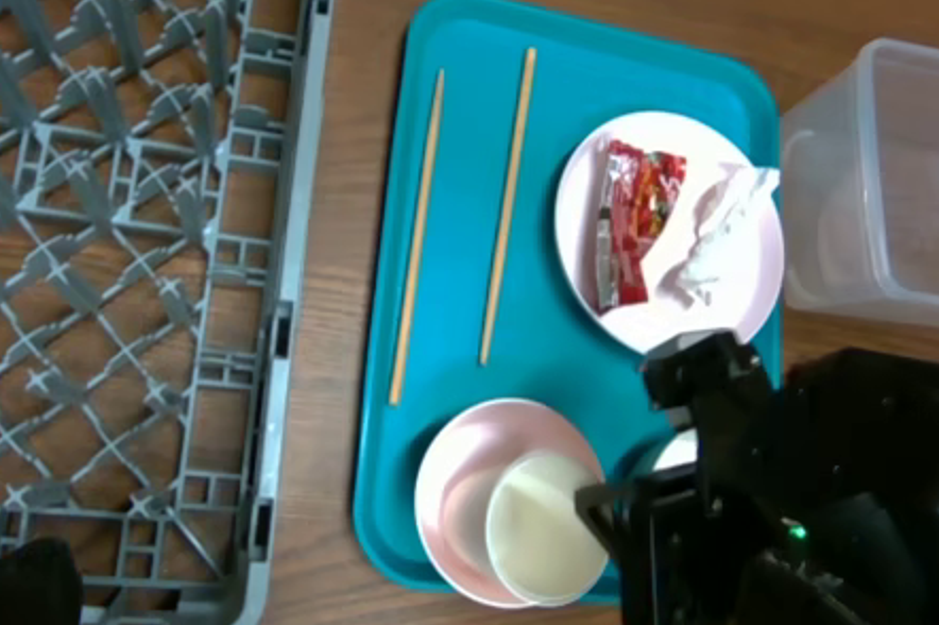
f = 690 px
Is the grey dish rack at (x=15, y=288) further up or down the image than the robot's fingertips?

up

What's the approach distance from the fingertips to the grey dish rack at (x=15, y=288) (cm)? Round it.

around 29 cm

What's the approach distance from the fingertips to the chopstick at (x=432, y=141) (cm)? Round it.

around 41 cm

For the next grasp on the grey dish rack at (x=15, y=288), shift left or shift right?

left

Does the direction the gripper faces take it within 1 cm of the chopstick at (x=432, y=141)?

no

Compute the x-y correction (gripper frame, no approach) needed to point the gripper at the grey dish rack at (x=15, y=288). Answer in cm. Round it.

left: 22 cm, down: 8 cm

